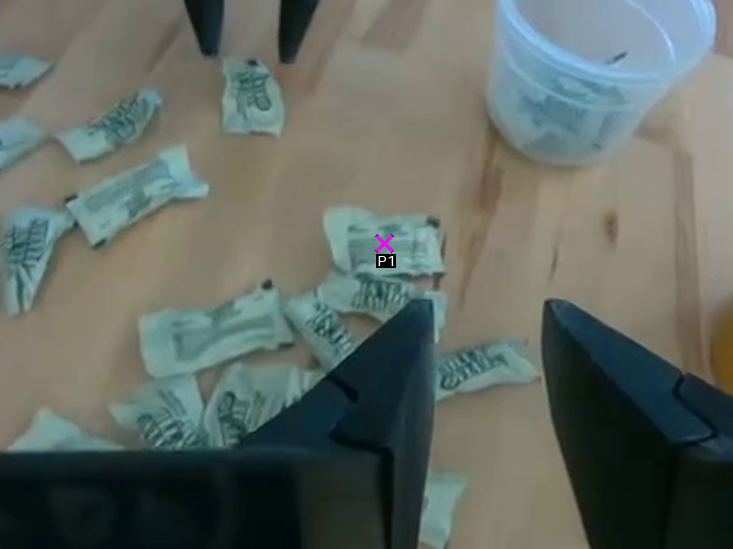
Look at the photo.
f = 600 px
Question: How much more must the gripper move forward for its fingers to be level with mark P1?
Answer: I'd say 16.0 centimeters.

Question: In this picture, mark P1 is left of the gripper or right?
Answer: Hmm, left.

